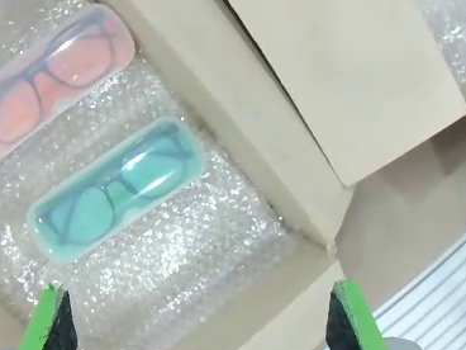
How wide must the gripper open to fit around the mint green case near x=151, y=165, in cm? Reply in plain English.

The span of the mint green case near x=151, y=165 from edge to edge is 6.0 cm.

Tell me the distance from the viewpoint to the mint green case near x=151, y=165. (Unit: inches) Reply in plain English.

The camera sees the mint green case near x=151, y=165 at a depth of 15.1 in.

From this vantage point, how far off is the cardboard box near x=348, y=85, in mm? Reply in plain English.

The cardboard box near x=348, y=85 appears at a camera distance of 330 mm.

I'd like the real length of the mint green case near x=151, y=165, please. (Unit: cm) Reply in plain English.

A ruler laid along the mint green case near x=151, y=165 would read about 16.4 cm.

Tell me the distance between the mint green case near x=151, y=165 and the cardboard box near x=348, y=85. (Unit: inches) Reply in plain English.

Between the mint green case near x=151, y=165 and the cardboard box near x=348, y=85, the distance is 6.8 in.

